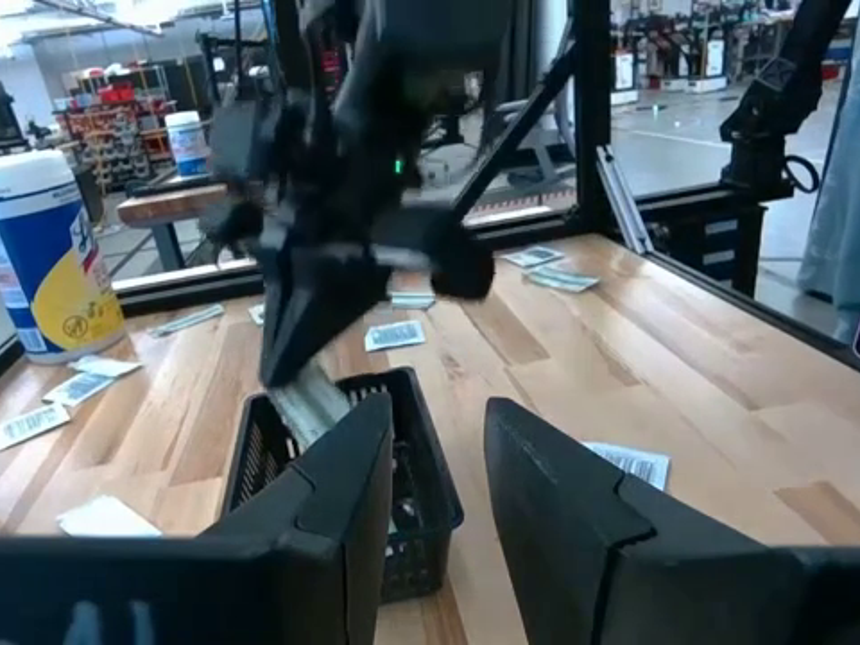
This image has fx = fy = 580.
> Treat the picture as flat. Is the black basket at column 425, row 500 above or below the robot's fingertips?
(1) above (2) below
(2) below
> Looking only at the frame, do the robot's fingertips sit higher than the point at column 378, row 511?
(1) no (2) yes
(2) yes
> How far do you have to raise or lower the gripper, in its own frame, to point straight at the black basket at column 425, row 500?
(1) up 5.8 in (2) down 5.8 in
(2) down 5.8 in
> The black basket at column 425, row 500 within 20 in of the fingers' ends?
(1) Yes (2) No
(1) Yes
